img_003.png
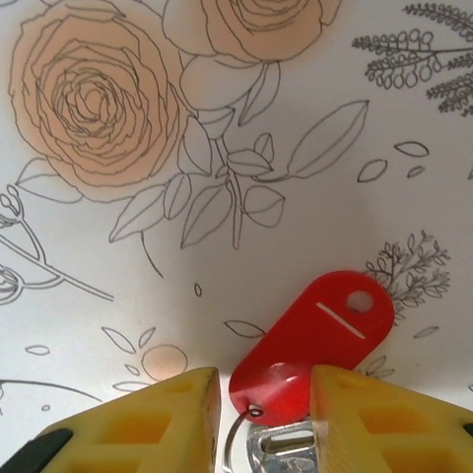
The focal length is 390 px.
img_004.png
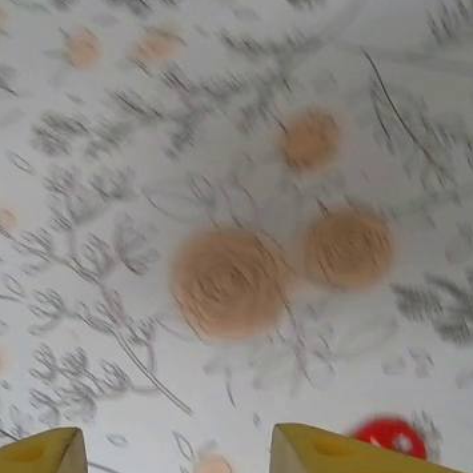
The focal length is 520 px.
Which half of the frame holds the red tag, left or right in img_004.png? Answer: Right
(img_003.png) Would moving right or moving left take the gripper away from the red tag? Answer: Left
